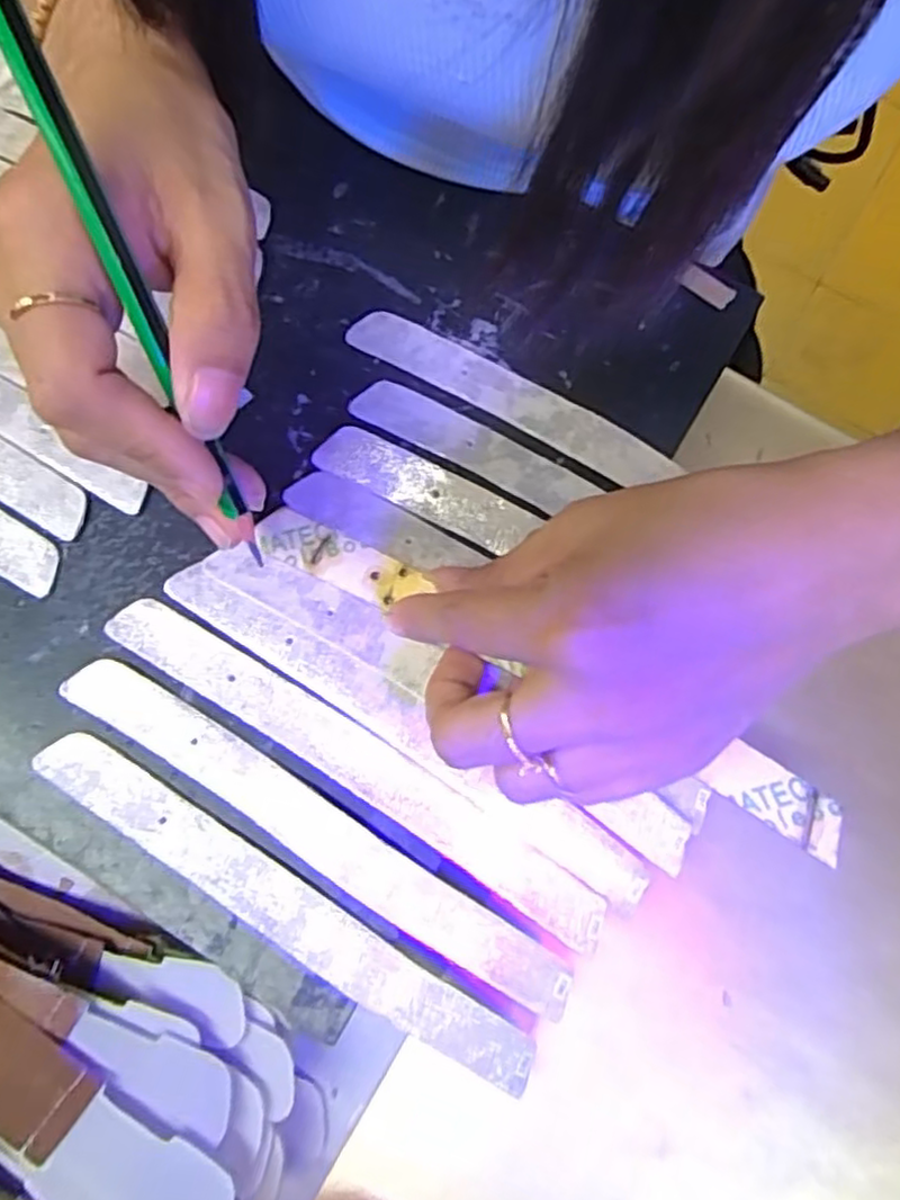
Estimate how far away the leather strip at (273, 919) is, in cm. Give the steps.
Edges: (44, 750), (527, 1084)
Actual span ≈ 19.0 cm
Apparent span = √((527 - 44)² + (1084 - 750)²) = 587 px
Focal length ≈ 760 px
Depth = focal length · actual span / apparent span = 760 · 19.0 / 587 = 24.6 cm
